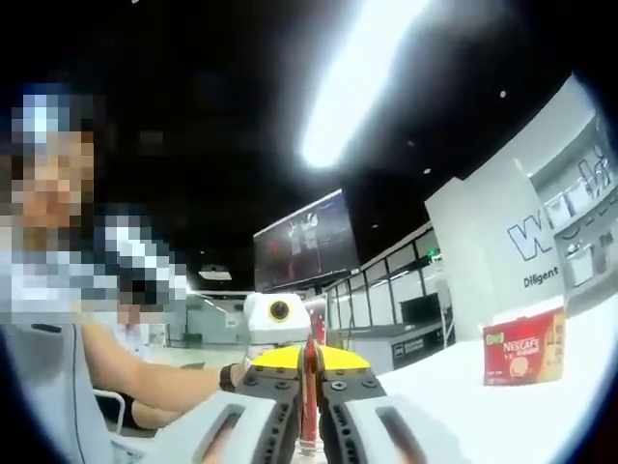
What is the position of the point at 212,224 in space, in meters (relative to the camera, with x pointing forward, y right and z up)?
(3.041, -1.577, 0.420)

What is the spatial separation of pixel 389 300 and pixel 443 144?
3.593 meters

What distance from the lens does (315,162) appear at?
197.9cm

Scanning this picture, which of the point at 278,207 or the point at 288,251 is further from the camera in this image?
the point at 278,207

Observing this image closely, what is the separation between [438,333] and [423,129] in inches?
98.34

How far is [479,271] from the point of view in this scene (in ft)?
6.141

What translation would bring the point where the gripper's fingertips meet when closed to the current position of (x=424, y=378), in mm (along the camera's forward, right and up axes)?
(398, 386, -389)

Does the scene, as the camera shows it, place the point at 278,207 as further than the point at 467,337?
Yes

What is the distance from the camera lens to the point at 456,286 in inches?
85.53

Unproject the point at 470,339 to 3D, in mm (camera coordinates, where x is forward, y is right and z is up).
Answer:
(1808, 2036, -1130)

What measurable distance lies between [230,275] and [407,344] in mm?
4287

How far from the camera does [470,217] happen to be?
203.3cm

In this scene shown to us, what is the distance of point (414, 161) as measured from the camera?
2.126 metres

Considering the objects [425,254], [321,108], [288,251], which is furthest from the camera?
[425,254]

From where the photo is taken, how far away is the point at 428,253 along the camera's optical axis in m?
3.472

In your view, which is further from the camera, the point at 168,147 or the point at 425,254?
the point at 425,254

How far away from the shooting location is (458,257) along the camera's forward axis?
218.5 centimetres

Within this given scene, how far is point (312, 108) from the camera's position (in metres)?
1.550

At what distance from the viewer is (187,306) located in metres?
4.632

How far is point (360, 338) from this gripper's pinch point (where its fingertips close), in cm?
276.4

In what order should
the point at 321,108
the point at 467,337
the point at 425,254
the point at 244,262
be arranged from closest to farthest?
the point at 321,108
the point at 467,337
the point at 425,254
the point at 244,262

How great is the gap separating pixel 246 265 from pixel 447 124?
449.7 cm

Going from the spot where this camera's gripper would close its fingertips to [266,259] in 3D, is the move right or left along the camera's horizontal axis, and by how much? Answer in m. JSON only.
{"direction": "left", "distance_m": 0.240}

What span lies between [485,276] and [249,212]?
10.886 ft

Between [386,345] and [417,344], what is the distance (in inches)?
17.09

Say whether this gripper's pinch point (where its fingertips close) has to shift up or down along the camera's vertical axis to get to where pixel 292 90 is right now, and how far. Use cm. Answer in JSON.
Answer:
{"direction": "up", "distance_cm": 143.9}

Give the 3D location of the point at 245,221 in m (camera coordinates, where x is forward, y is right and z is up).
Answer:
(3.079, -1.009, 0.451)
